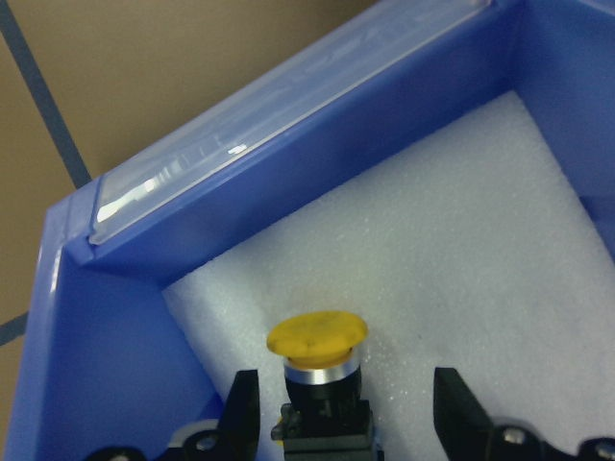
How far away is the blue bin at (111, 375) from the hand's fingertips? around 3 in
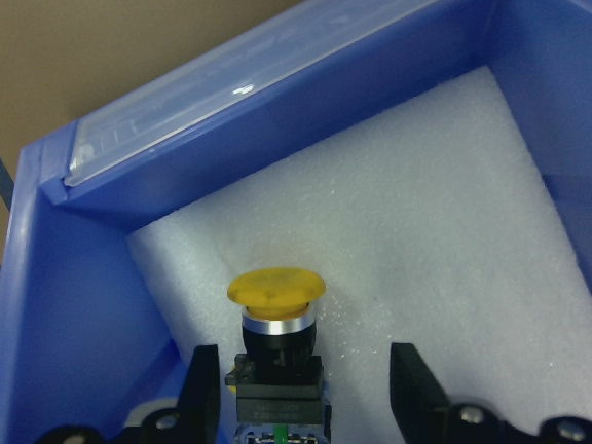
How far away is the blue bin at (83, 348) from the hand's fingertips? around 3 in
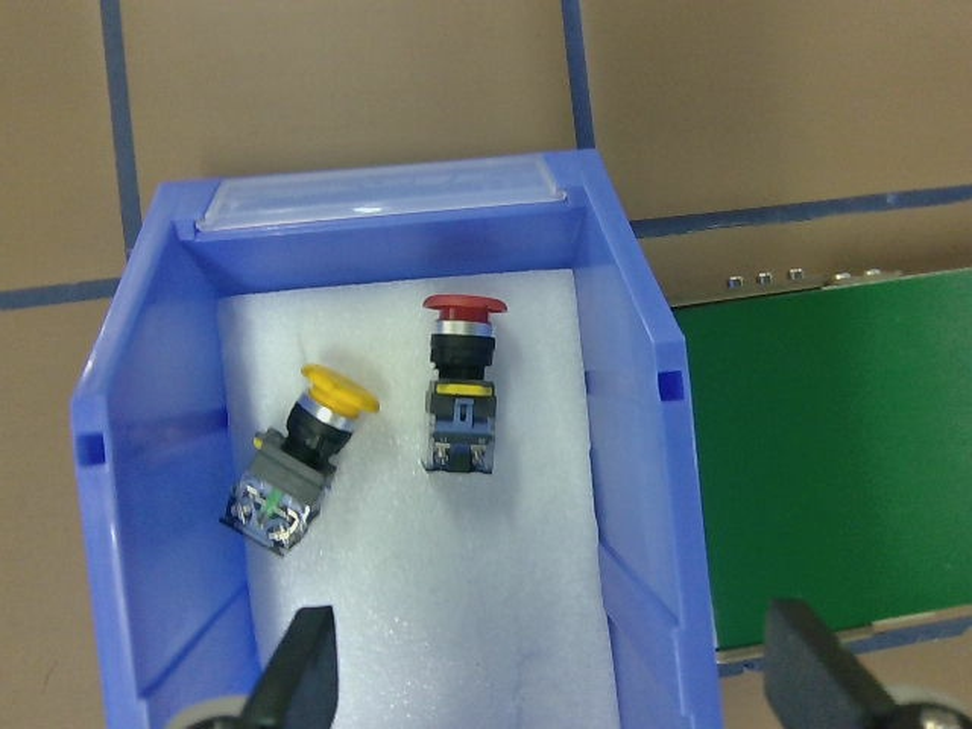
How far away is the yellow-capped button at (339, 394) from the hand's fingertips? around 7 in
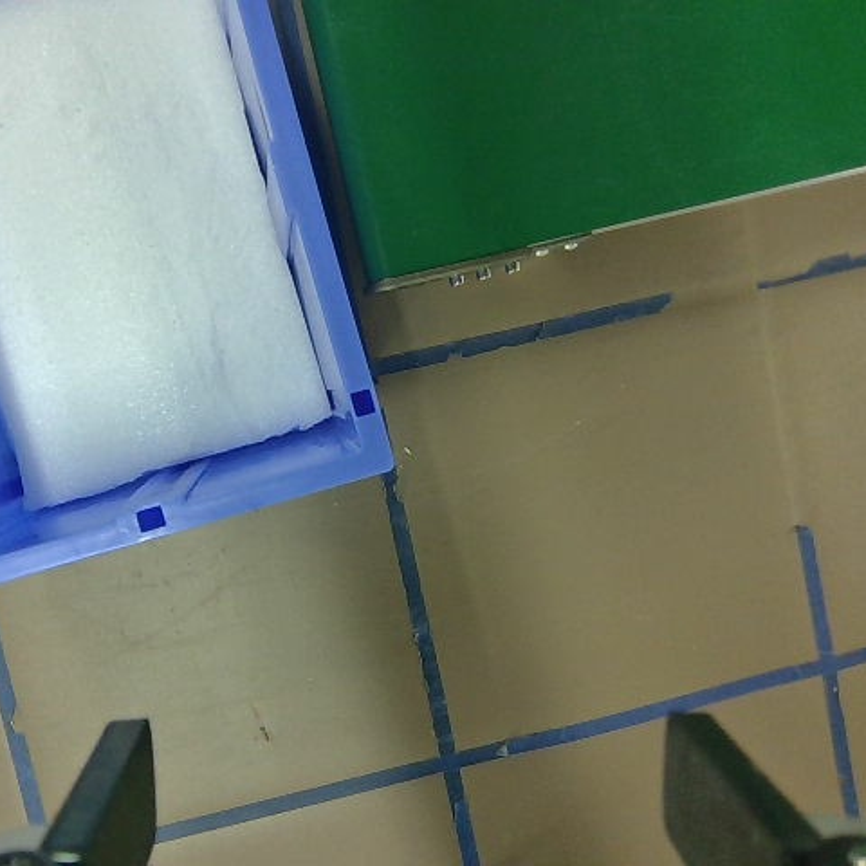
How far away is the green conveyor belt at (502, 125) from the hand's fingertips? around 13 in
